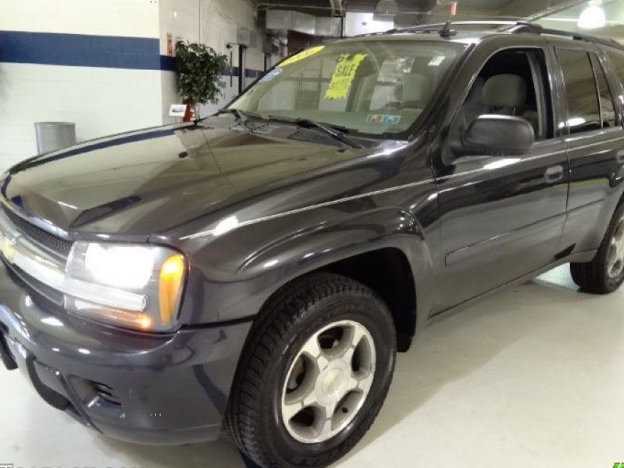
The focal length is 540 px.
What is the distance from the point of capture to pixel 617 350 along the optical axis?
2833mm

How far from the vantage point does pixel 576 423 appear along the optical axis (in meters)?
2.21

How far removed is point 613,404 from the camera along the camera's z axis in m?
2.35

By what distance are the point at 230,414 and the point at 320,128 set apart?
117 cm

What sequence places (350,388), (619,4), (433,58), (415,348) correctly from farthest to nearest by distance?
(619,4) → (415,348) → (433,58) → (350,388)

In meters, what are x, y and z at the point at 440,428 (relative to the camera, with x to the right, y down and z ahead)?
(0.52, 0.78, 2.17)

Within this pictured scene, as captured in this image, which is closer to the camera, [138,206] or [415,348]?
[138,206]

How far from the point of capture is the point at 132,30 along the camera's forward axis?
6925mm

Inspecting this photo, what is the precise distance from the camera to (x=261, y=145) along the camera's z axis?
6.92ft

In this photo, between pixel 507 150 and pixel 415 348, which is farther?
pixel 415 348

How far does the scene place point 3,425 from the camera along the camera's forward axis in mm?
2125

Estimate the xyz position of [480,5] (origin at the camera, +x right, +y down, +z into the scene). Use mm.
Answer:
(4872, -6622, 15472)

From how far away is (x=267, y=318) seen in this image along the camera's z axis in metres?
1.64

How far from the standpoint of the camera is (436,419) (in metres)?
2.22

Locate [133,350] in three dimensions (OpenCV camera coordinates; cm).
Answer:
(-47, 31, 145)

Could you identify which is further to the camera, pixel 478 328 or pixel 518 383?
pixel 478 328

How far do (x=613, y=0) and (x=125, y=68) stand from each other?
441 inches

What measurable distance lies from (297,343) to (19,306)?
85cm

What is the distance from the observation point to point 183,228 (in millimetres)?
1482

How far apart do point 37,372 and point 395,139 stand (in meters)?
1.43

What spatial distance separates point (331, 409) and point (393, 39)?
1.74 metres

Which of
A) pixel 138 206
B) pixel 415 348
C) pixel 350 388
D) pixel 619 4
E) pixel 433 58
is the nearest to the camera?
pixel 138 206

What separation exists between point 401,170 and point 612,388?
60.0 inches
